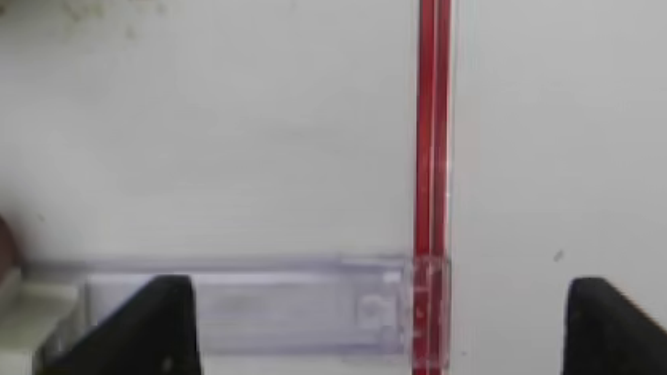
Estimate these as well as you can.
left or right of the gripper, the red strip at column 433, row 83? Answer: Confirmed: right.
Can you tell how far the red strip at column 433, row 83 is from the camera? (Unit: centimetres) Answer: That's 25.1 cm.
